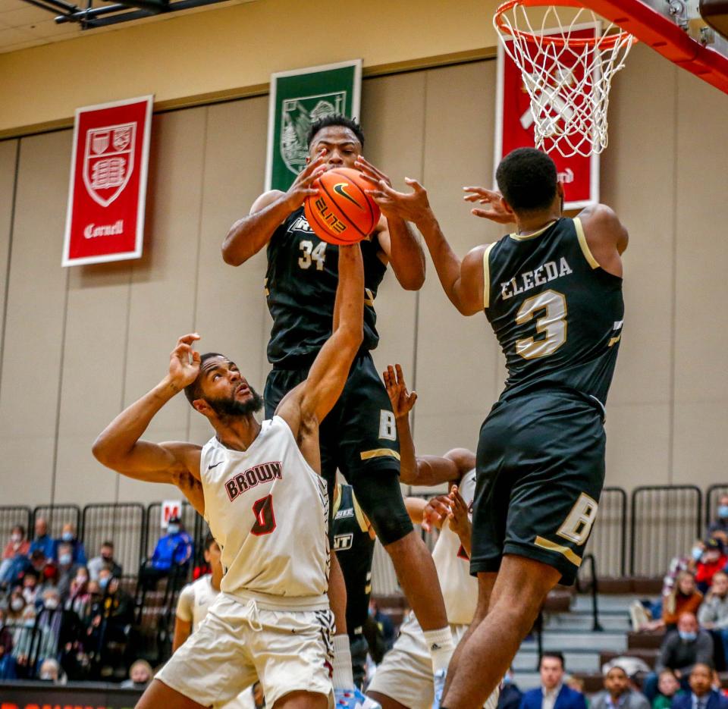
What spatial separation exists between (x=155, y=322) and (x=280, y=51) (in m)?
5.01

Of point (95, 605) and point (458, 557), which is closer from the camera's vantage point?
point (458, 557)

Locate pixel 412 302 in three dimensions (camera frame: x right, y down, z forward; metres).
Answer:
(0.74, -0.81, 18.45)

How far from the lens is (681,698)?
464 inches

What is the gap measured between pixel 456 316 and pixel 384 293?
130 cm

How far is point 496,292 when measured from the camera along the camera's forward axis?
5.35m

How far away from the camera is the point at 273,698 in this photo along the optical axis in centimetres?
522

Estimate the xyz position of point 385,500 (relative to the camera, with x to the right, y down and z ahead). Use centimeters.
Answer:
(11, 73, 596)

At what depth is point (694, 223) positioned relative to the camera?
650 inches

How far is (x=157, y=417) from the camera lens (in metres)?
20.3

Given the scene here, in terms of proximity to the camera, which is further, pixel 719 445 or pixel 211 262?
pixel 211 262

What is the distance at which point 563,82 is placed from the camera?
27.7 ft

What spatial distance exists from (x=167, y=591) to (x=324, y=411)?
1197 centimetres

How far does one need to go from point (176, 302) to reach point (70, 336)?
237cm

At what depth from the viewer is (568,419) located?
5.02 metres

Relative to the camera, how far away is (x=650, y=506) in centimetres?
1622

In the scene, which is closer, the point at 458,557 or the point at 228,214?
the point at 458,557

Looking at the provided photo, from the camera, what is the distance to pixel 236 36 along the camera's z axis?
20141mm

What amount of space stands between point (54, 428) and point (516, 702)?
11390 mm

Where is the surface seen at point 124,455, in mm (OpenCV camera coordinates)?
(-1160, 489, 5812)

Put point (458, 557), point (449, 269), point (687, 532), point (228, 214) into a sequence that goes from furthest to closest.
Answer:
point (228, 214)
point (687, 532)
point (458, 557)
point (449, 269)

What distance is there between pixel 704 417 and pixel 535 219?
11.5m

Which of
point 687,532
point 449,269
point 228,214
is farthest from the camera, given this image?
point 228,214
